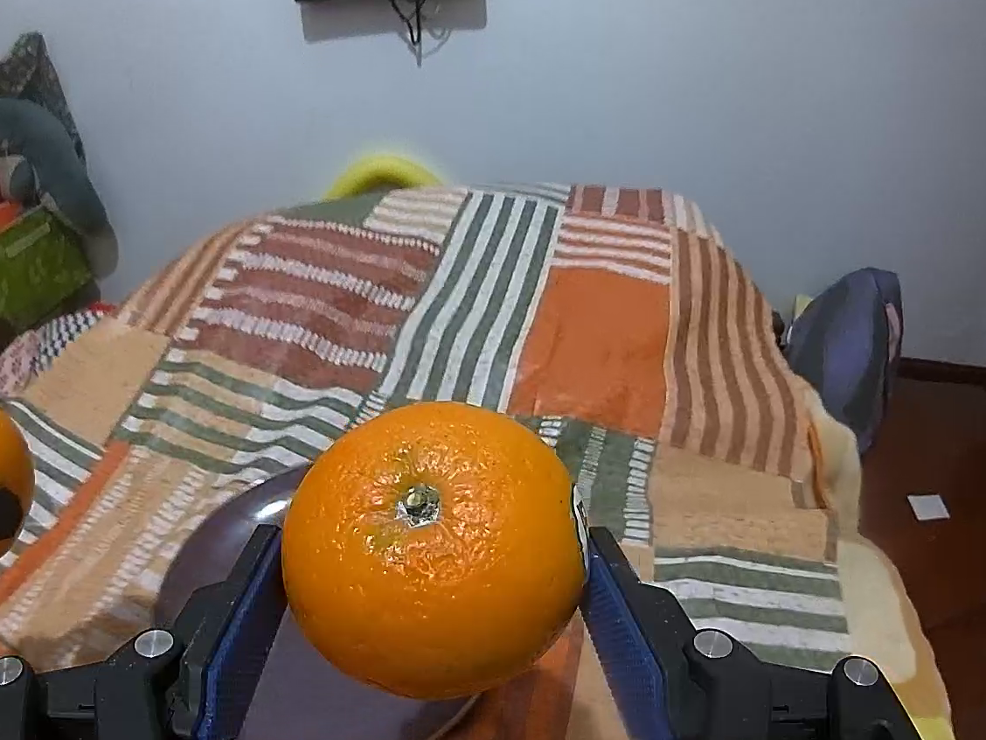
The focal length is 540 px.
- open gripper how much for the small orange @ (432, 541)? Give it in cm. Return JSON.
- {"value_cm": 5.7}
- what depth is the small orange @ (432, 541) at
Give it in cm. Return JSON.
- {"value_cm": 9.0}
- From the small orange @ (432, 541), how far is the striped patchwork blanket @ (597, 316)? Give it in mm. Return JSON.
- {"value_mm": 382}
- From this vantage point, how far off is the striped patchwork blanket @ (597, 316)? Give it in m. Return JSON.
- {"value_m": 0.432}
